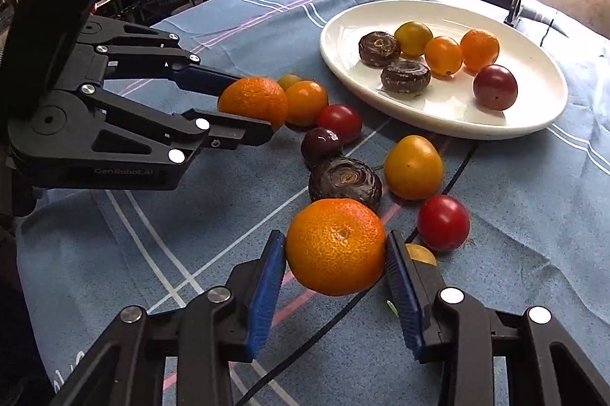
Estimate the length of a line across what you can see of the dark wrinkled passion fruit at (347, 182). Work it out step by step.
Actual span ~ 4.3 cm
Edge pixels: (310, 176), (381, 188)
Span in pixels = sqrt((381 - 310)**2 + (188 - 176)**2) = 72 px
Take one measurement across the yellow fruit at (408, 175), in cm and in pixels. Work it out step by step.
Actual span ~ 3.7 cm
Edge pixels: (392, 192), (435, 148)
Span in pixels = sqrt((435 - 392)**2 + (192 - 148)**2) = 62 px
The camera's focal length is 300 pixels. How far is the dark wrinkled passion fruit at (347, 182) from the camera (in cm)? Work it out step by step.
Distance = focal length * actual span / span in pixels = 300 * 4.3 / 72 = 17.9 cm
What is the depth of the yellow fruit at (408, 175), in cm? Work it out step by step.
Distance = focal length * actual span / span in pixels = 300 * 3.7 / 62 = 17.9 cm
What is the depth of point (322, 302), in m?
0.145
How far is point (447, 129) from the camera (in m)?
0.198
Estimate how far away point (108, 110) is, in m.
0.107
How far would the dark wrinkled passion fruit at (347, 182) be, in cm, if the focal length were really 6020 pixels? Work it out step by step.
Distance = focal length * actual span / span in pixels = 6020 * 4.3 / 72 = 359.5 cm
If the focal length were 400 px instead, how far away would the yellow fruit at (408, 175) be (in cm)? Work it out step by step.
Distance = focal length * actual span / span in pixels = 400 * 3.7 / 62 = 23.9 cm
